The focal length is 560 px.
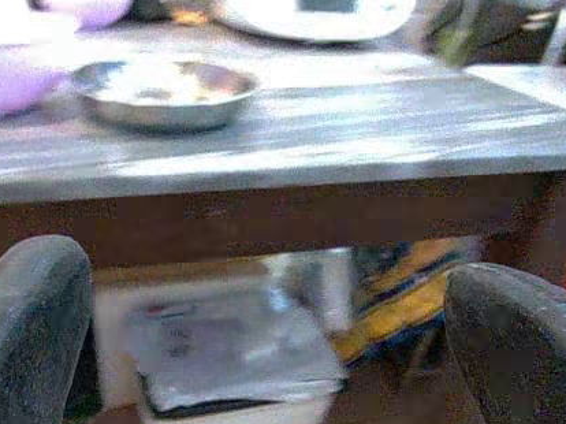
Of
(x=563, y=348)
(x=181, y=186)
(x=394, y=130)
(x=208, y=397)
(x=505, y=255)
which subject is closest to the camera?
(x=563, y=348)

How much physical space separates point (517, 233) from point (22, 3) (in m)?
0.732

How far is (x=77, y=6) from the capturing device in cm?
77.0

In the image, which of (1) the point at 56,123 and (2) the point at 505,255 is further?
(2) the point at 505,255

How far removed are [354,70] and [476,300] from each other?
64.0cm

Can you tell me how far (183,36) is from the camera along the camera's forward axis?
32.23 inches

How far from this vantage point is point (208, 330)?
0.936 meters

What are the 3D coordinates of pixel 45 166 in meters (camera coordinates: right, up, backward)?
(-0.166, 0.032, -0.380)

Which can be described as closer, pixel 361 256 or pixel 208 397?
pixel 208 397

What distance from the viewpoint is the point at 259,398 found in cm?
86.2

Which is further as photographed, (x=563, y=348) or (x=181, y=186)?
(x=181, y=186)

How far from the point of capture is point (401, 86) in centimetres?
65.0

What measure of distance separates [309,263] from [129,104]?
2.325ft

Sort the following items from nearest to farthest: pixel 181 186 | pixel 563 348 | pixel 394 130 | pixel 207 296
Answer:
pixel 563 348, pixel 181 186, pixel 394 130, pixel 207 296

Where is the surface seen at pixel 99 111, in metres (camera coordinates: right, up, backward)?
(-0.144, 0.079, -0.431)

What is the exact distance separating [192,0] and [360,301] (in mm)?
624

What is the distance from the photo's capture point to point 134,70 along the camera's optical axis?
1.715ft

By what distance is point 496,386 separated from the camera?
0.086m

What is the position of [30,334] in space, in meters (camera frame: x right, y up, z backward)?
(-0.033, -0.016, -0.070)

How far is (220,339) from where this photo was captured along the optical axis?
0.919m

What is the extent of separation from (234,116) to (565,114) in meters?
0.352

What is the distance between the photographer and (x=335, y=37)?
32.04 inches

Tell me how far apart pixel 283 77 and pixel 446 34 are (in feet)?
2.034
